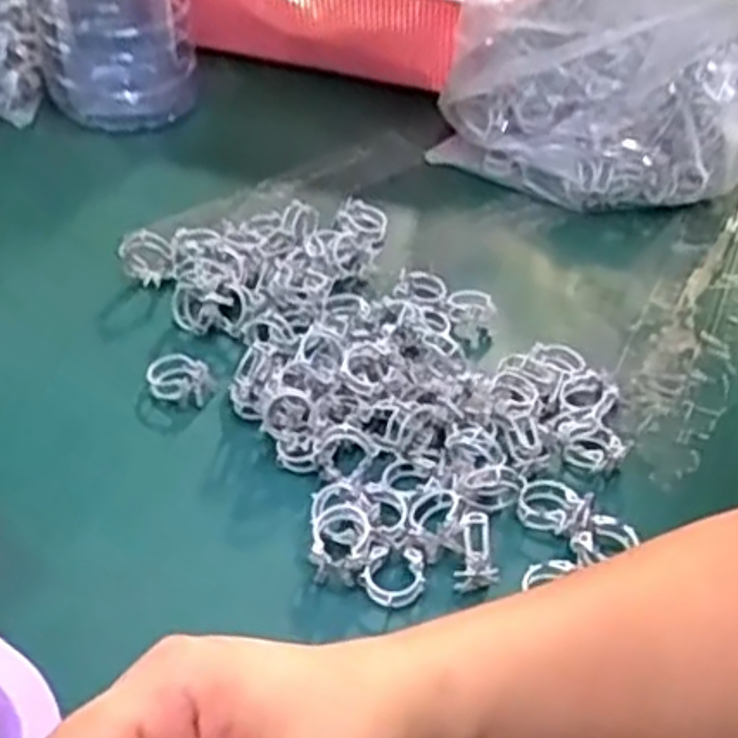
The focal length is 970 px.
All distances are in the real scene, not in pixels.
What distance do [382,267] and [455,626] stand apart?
305 mm

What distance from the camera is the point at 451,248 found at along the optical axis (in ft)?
2.007

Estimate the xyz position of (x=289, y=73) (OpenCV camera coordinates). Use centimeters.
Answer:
(-5.7, -20.8, 76.9)

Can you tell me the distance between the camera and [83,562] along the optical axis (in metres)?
0.407

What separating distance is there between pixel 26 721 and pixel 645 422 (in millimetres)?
323

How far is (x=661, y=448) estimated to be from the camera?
47.0cm

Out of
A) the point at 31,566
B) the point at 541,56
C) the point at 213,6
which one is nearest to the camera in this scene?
the point at 31,566

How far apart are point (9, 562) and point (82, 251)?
0.228 meters

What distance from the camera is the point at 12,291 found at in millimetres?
564

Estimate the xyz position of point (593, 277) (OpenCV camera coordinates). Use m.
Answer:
(0.131, -0.050, 0.581)

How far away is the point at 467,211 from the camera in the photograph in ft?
2.121

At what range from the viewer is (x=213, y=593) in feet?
1.300

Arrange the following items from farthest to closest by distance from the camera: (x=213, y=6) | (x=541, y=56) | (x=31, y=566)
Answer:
(x=213, y=6) → (x=541, y=56) → (x=31, y=566)

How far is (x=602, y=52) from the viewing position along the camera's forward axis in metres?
0.615

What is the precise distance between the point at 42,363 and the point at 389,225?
0.217 meters

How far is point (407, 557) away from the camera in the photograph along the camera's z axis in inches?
15.80

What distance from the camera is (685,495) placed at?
448 mm

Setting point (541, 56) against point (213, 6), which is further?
point (213, 6)

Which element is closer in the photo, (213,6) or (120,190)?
(120,190)

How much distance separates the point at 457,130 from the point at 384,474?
1.031 ft

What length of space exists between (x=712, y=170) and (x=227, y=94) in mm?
338

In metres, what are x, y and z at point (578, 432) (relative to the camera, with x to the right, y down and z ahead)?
(0.100, 0.032, 0.464)
